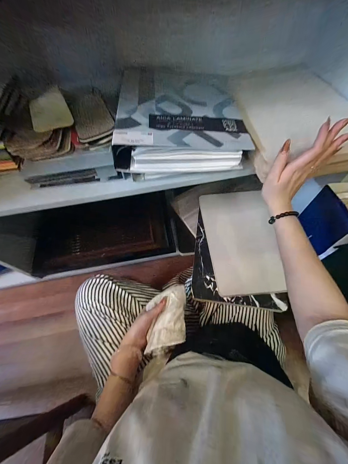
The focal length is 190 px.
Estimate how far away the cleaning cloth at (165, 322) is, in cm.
44.5
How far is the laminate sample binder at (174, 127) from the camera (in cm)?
42.3
